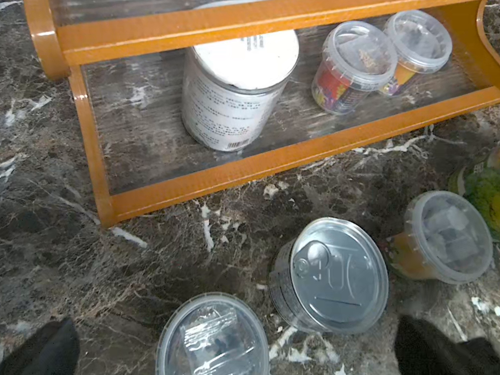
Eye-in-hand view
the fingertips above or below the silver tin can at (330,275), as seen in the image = below
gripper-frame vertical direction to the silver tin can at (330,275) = down
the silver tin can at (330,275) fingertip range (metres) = 0.166
